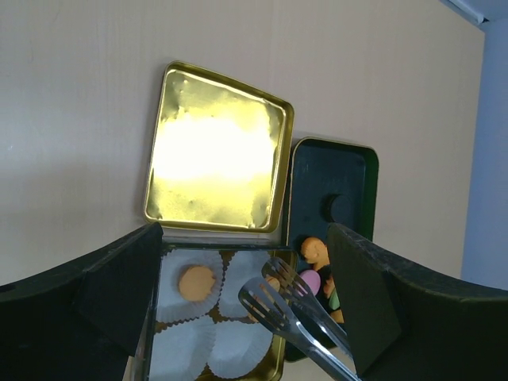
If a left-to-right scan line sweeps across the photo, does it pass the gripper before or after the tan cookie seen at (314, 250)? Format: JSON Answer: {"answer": "before"}
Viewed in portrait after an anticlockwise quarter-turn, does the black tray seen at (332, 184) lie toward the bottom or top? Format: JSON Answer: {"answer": "top"}
